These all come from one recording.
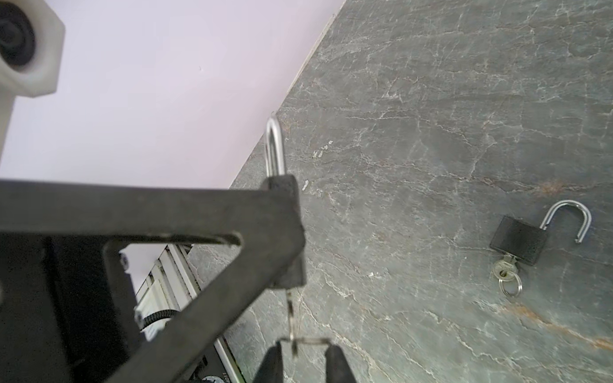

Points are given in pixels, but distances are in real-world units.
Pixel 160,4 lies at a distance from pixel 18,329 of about 505 mm.
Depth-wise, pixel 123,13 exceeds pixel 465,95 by 87 mm.
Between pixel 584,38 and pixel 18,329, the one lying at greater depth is pixel 584,38.
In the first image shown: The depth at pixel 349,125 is 425 mm.
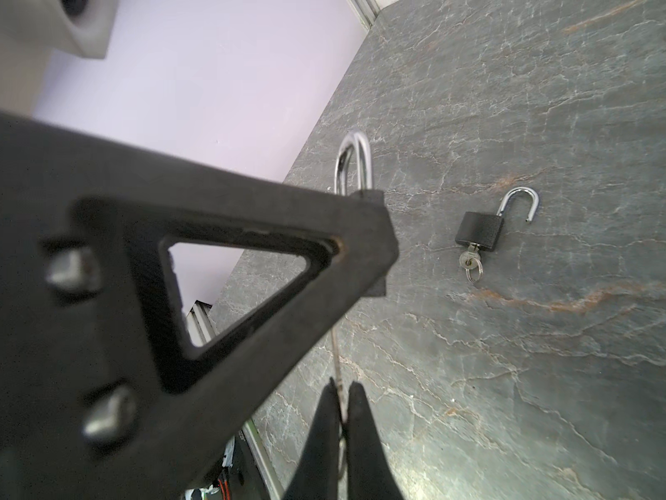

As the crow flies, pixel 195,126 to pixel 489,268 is 528 mm.
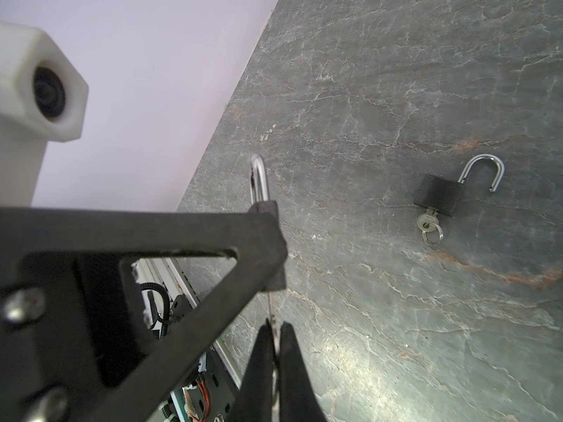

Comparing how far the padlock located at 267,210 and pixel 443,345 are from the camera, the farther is pixel 443,345.
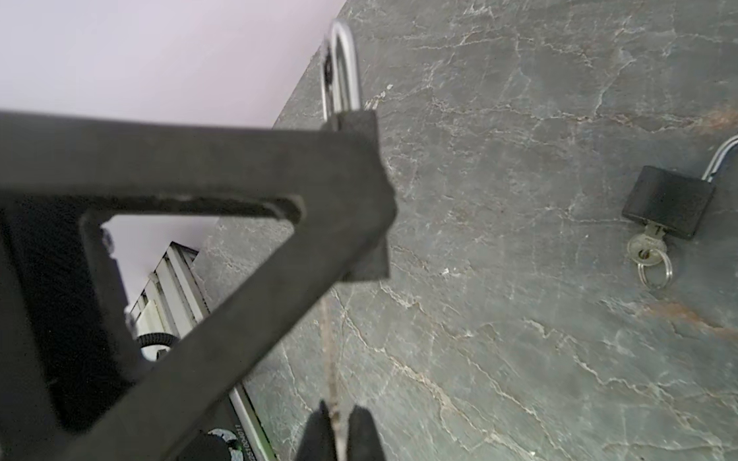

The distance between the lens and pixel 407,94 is 407 mm.
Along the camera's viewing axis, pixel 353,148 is 72 mm out.
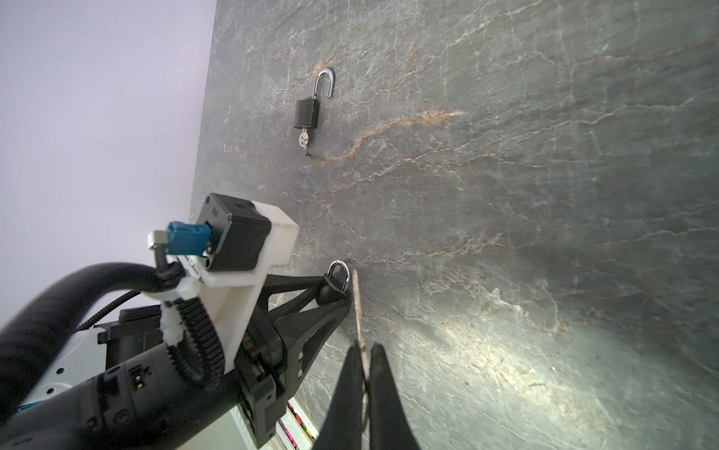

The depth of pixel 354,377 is 75 mm.
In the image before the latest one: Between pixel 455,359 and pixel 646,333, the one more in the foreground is pixel 646,333.
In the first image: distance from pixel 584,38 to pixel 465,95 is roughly 104 mm
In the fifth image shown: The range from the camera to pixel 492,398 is 155 mm.
